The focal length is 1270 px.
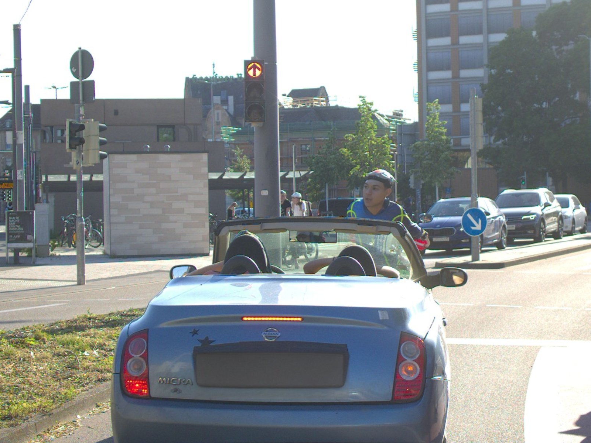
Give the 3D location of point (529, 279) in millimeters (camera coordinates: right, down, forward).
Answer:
(4248, 1049, 22952)

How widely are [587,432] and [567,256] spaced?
22197mm

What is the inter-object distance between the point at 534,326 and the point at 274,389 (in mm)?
9714

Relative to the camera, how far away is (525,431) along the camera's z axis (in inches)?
332

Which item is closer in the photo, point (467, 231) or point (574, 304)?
point (574, 304)

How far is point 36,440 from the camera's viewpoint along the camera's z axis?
25.4ft

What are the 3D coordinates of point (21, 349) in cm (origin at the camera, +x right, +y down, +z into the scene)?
(-248, 115, 1149)

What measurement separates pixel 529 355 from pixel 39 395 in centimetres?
515

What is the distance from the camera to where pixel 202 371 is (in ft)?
19.4

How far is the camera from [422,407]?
5744mm

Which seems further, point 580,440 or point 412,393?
point 580,440

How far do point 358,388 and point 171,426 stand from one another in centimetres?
87

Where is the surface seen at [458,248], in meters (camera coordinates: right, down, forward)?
(4.13, 0.68, 31.98)

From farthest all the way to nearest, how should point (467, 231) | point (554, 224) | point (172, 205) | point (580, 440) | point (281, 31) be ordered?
point (554, 224) → point (172, 205) → point (467, 231) → point (281, 31) → point (580, 440)

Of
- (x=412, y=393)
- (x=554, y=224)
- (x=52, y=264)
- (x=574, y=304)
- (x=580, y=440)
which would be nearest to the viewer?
(x=412, y=393)

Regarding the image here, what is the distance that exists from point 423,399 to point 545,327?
9.66 metres

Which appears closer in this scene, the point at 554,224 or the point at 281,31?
the point at 281,31

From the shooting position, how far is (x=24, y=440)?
24.9 feet

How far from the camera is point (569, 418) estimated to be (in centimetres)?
895

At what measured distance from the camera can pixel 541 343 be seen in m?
13.3

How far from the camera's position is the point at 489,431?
8.41 meters

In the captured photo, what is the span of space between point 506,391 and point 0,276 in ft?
61.0

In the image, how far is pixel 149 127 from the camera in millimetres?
72246
